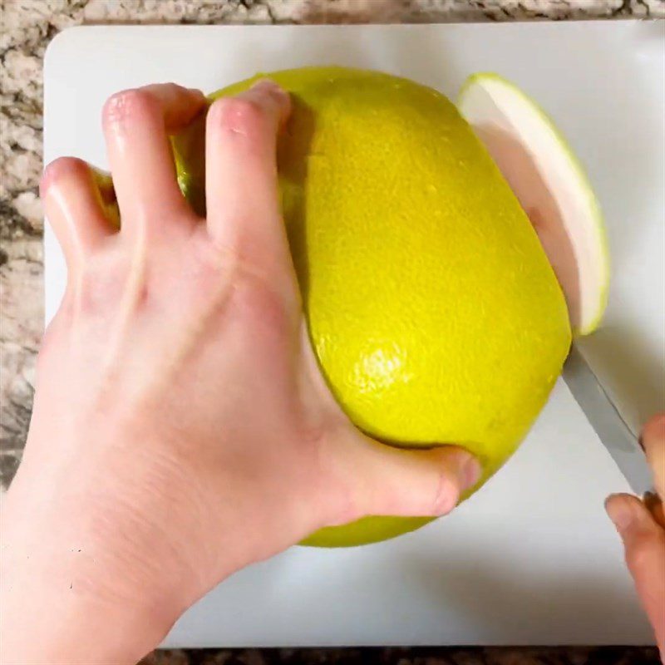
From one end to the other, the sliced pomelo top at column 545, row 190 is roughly 9.6 cm.
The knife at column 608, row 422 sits 48.0 cm from the camera.
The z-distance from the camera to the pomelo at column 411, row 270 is 38.5 cm.
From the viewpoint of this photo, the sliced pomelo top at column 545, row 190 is 44.9 cm away.
